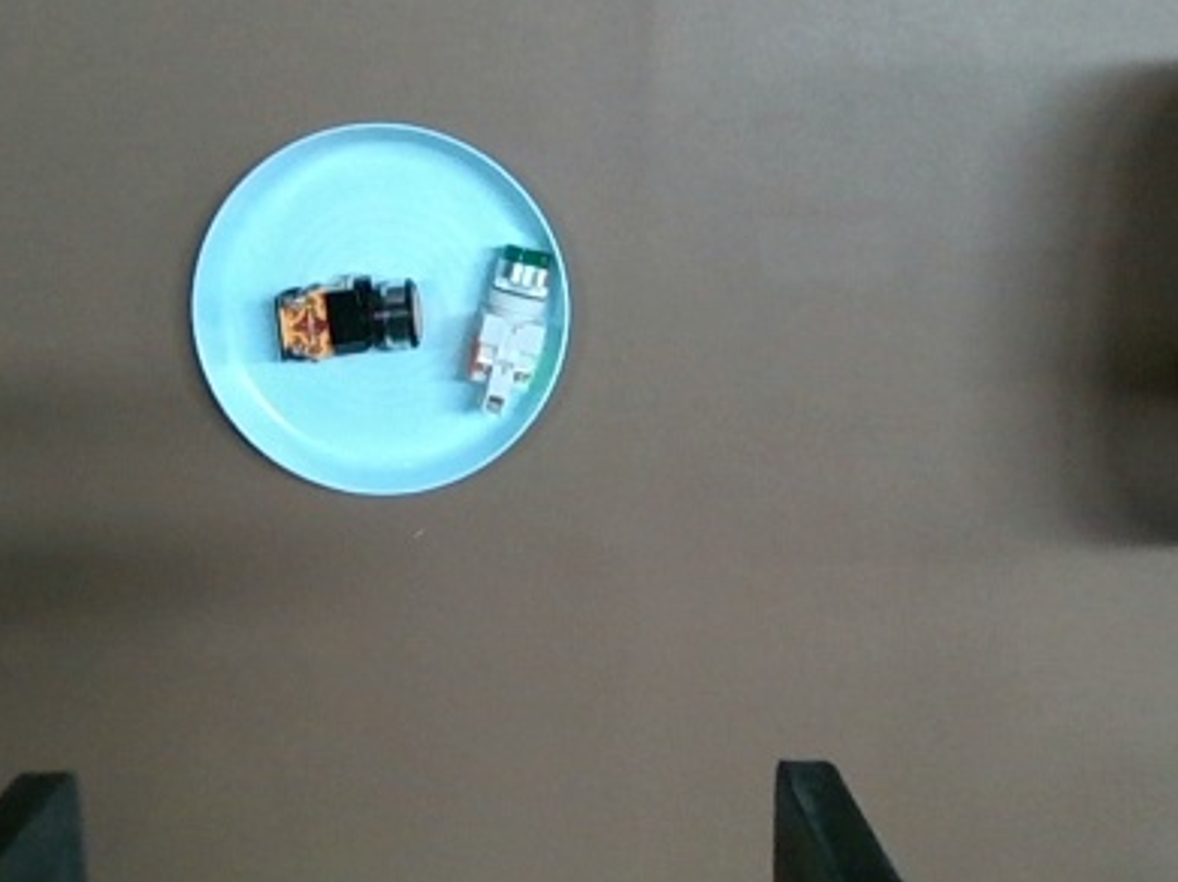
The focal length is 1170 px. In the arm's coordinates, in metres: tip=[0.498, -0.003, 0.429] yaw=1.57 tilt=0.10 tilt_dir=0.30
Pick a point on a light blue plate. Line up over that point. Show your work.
Light blue plate: at (391, 200)
Spot straight below the gripper: (465, 316)
Error right in the picture ≈ -0.036 m
Error up in the picture ≈ 0.059 m
Picture right, in the arm's axes = (cos(yaw), sin(yaw)) = (cos(1.57), sin(1.57)) = (0.001, 1.000)
Picture up, in the arm's axes = (-sin(yaw), cos(yaw)) = (-1.000, 0.001)
Move = error right × picture right + error up × picture up = -0.036 × (0.001, 1.000) + 0.059 × (-1.000, 0.001) = (-0.059, -0.036) m
New position = tip + move = (0.498, -0.003) + (-0.059, -0.036) = (0.439, -0.039) m
Distance to move = √((-0.059)² + (-0.036)²) = 0.069 m
Lined up to begin with (within 0.02 m)? 0.069 ≥ 0.02, so no
